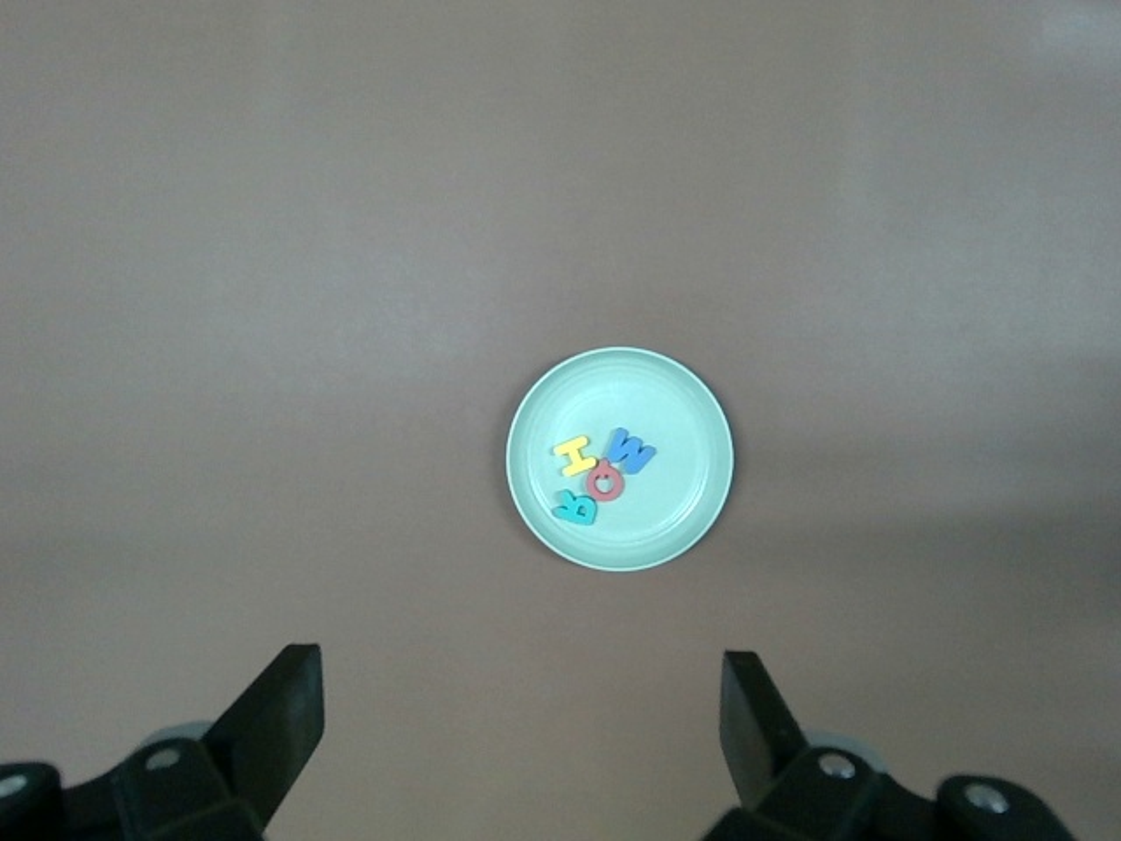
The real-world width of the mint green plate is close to two hundred millimetres.
